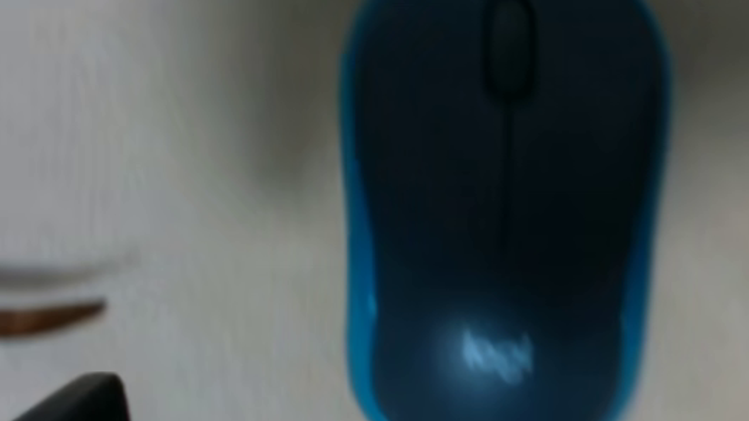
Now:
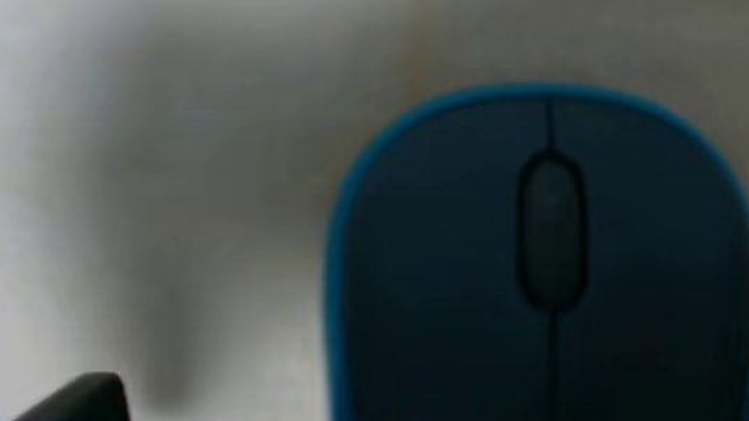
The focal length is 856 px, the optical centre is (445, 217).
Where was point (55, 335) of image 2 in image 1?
[128, 159]
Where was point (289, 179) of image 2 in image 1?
[313, 37]
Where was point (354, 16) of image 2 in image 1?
out of view
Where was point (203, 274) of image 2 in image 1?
[244, 113]
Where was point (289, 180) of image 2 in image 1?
[313, 38]
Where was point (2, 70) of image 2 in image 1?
out of view
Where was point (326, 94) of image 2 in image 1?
out of view
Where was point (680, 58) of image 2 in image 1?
out of view
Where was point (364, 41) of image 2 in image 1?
out of view
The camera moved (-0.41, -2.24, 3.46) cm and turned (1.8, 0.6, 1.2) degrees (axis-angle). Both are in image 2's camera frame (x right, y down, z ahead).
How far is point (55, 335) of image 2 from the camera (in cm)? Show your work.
Match in image 1: (128, 159)
Lens distortion: small
Without the rotation = (128, 159) rotated by (-1.8, -0.6, -1.2) degrees = (117, 193)
Disparity in y = 193 - 335 = -142 px
Pixels from centre = 193 - 217 = -24 px
Depth = (focal length * move down - pixels from centre * move ahead) / disparity = (856 * (-2.24) - (-24) * 3.46) / (-142) = (-1917.44 - (-83.04)) / (-142) = -1834.4 / (-142) = 12.9 cm
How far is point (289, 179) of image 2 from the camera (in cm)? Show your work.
Match in image 1: (313, 37)
Lens distortion: small
Without the rotation = (313, 37) rotated by (-1.8, -0.6, -1.2) degrees = (301, 68)
Disparity in y = 68 - 179 = -111 px
Pixels from centre = 68 - 217 = -149 px
Depth = (focal length * move down - pixels from centre * move ahead) / disparity = (856 * (-2.24) - (-149) * 3.46) / (-111) = (-1917.44 - (-515.54)) / (-111) = -1401.9 / (-111) = 12.6 cm
